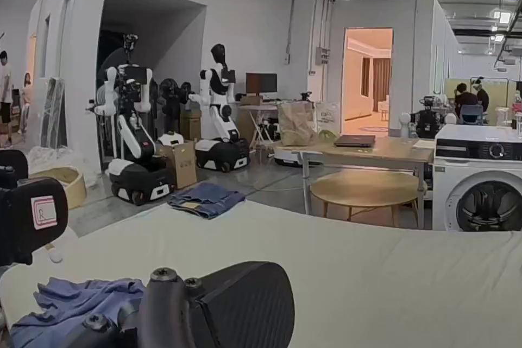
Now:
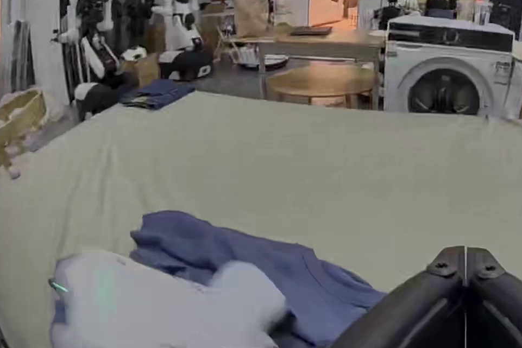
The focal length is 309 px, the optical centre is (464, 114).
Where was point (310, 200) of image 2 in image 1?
[393, 334]
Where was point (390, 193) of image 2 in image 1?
[467, 324]
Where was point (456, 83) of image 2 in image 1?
[500, 190]
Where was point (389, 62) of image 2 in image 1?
[438, 177]
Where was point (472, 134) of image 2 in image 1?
out of view
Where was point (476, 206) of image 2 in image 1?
out of view
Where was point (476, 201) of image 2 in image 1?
out of view
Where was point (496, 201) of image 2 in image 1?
out of view
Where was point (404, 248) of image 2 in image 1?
out of view
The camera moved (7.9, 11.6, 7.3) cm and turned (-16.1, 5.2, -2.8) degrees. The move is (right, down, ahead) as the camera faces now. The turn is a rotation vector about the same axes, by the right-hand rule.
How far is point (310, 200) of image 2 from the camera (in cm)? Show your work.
In image 1: (393, 334)
Lens distortion: too large to triangulate
Estimated depth ≈ 52.3 cm
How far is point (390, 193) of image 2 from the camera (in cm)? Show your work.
In image 1: (467, 324)
Lens distortion: too large to triangulate
Estimated depth ≈ 58.9 cm
